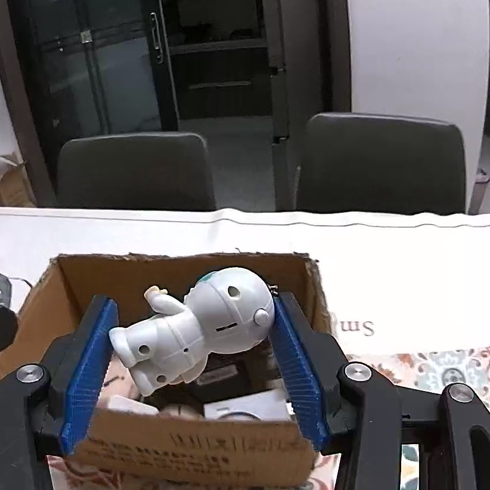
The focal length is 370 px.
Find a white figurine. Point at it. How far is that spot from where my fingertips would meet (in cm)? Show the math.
Where the fingertips would meet: at (194, 309), depth ~ 12.9 cm
White figurine: at (227, 312), depth ~ 9.8 cm
Ahead = object depth - fingertip depth = 9.8 - 12.9 = -3.1 cm
Right of the fingertips ~ 0.9 cm
Down from the fingertips ~ -0.8 cm
Distance = sqrt(ahead**2 + right**2 + down**2) = sqrt((-3.1)**2 + 0.9**2 + (-0.8)**2) = 3.3 cm
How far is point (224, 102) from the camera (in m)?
3.277
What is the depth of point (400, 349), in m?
0.338
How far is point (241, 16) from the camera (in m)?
2.979
